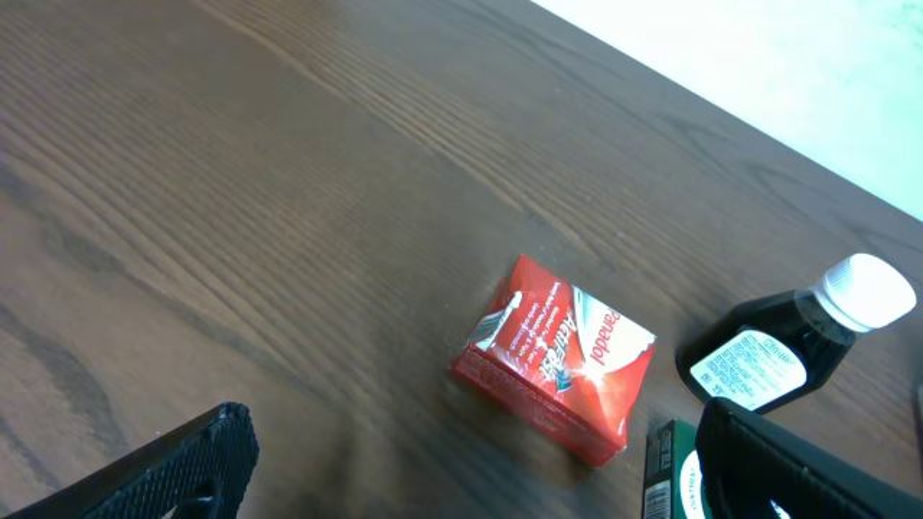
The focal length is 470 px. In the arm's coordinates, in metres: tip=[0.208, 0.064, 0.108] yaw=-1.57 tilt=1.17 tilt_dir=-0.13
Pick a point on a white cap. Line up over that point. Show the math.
White cap: at (863, 293)
Where the gripper would land: below the image
Gap right in the image ≈ 0.180 m
Gap up in the image ≈ 0.081 m
Image right, in the arm's axes = (cos(yaw), sin(yaw)) = (cos(-1.57), sin(-1.57)) = (0.001, -1.000)
Image up, in the arm's axes = (-sin(yaw), cos(yaw)) = (1.000, 0.001)
Move = gap right · image right + gap up · image up = 0.180 · (0.001, -1.000) + 0.081 · (1.000, 0.001) = (0.081, -0.180) m
Target = tip + move = (0.208, 0.064) + (0.081, -0.180) = (0.289, -0.116) m
Distance to move = √(0.081² + (-0.180)²) = 0.197 m
Already lined up (within 0.02 m)? 0.197 ≥ 0.02, so no
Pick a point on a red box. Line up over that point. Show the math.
Red box: at (555, 355)
Where the gripper would land: below the image
Gap right in the image ≈ 0.072 m
Gap up in the image ≈ 0.072 m
Image right, in the arm's axes = (cos(yaw), sin(yaw)) = (cos(-1.57), sin(-1.57)) = (0.001, -1.000)
Image up, in the arm's axes = (-sin(yaw), cos(yaw)) = (1.000, 0.001)
Move = gap right · image right + gap up · image up = 0.072 · (0.001, -1.000) + 0.072 · (1.000, 0.001) = (0.072, -0.072) m
Target = tip + move = (0.208, 0.064) + (0.072, -0.072) = (0.280, -0.008) m
Distance to move = √(0.072² + (-0.072)²) = 0.102 m
Already lined up (within 0.02 m)? 0.102 ≥ 0.02, so no
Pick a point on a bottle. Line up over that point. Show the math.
Bottle: at (767, 355)
Where the gripper would land: below the image
Gap right in the image ≈ 0.177 m
Gap up in the image ≈ 0.077 m
Image right, in the arm's axes = (cos(yaw), sin(yaw)) = (cos(-1.57), sin(-1.57)) = (0.001, -1.000)
Image up, in the arm's axes = (-sin(yaw), cos(yaw)) = (1.000, 0.001)
Move = gap right · image right + gap up · image up = 0.177 · (0.001, -1.000) + 0.077 · (1.000, 0.001) = (0.077, -0.177) m
Target = tip + move = (0.208, 0.064) + (0.077, -0.177) = (0.285, -0.113) m
Distance to move = √(0.077² + (-0.177)²) = 0.193 m
Already lined up (within 0.02 m)? 0.193 ≥ 0.02, so no
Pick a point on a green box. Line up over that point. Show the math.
Green box: at (674, 496)
Where the gripper would land: below the image
Gap right in the image ≈ 0.127 m
Gap up in the image ≈ 0.017 m
Image right, in the arm's axes = (cos(yaw), sin(yaw)) = (cos(-1.57), sin(-1.57)) = (0.001, -1.000)
Image up, in the arm's axes = (-sin(yaw), cos(yaw)) = (1.000, 0.001)
Move = gap right · image right + gap up · image up = 0.127 · (0.001, -1.000) + 0.017 · (1.000, 0.001) = (0.017, -0.127) m
Target = tip + move = (0.208, 0.064) + (0.017, -0.127) = (0.225, -0.063) m
Distance to move = √(0.017² + (-0.127)²) = 0.128 m
Already lined up (within 0.02 m)? 0.128 ≥ 0.02, so no
